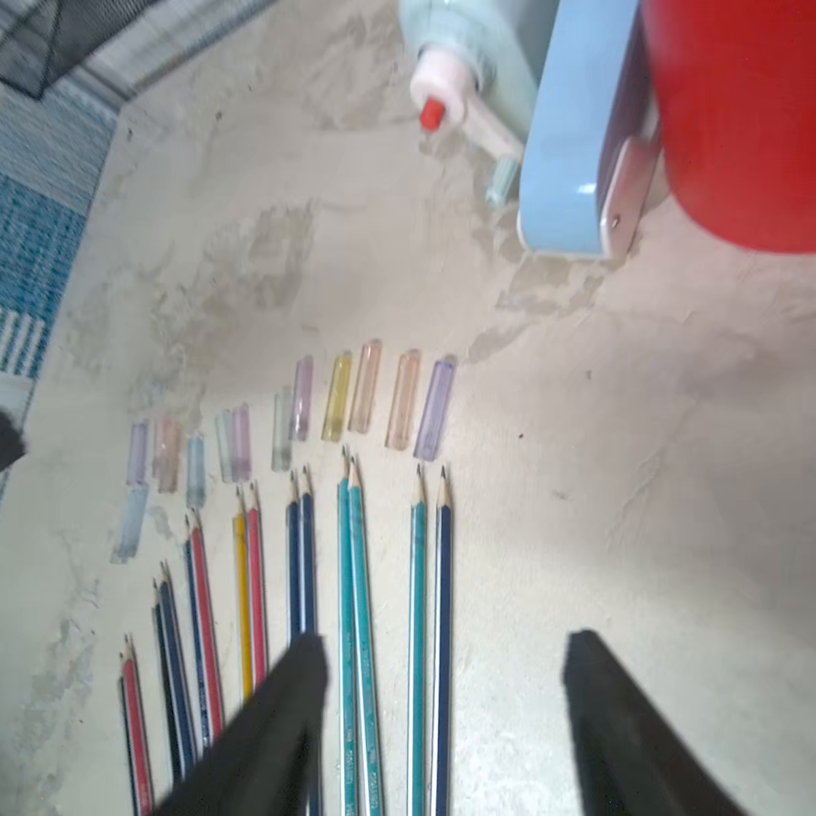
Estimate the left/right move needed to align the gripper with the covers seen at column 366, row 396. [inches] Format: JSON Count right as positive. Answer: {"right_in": -1.9}
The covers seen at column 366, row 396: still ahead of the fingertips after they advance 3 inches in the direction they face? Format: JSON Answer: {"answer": true}
